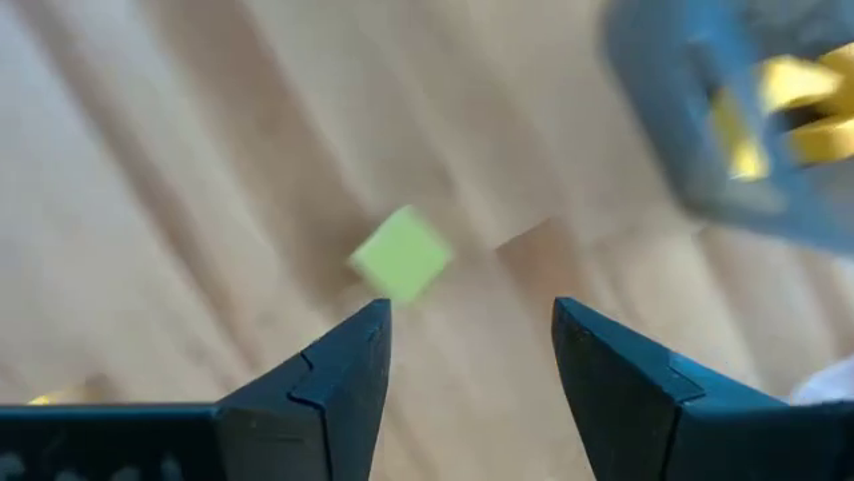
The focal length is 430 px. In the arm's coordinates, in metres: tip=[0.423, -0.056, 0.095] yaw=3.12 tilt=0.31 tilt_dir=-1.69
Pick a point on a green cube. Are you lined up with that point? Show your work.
Green cube: at (402, 254)
Where the gripper would land: (450, 268)
Error right in the picture ~ -0.022 m
Error up in the picture ~ 0.009 m
Picture right, in the arm's axes = (cos(yaw), sin(yaw)) = (cos(3.12), sin(3.12)) = (-1.000, 0.022)
Picture up, in the arm's axes = (-sin(yaw), cos(yaw)) = (-0.022, -1.000)
Move = error right * picture right + error up * picture up = -0.022 * (-1.000, 0.022) + 0.009 * (-0.022, -1.000) = (0.022, -0.009) m
Target = tip + move = (0.423, -0.056) + (0.022, -0.009) = (0.445, -0.065) m
Distance to move = sqrt(0.022**2 + (-0.009)**2) = 0.024 m
Lined up (within 0.02 m)? 0.024 >= 0.02, so no
